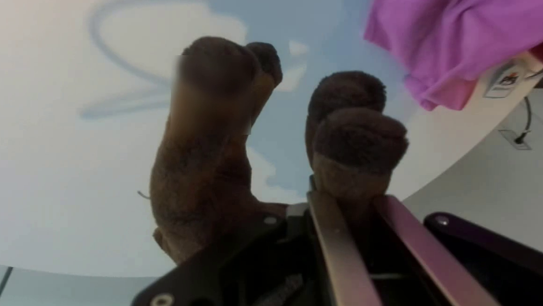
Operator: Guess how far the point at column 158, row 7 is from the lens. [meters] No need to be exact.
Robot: 0.29
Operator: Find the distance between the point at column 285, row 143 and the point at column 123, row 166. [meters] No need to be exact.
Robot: 0.20
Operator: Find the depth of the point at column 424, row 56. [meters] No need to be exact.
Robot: 0.34
